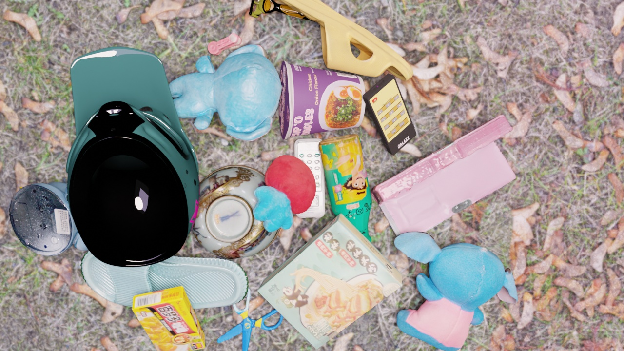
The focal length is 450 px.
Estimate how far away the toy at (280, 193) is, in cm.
69.6
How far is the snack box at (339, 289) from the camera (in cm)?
72.7
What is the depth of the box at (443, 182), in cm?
72.4
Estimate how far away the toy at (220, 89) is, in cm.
70.0
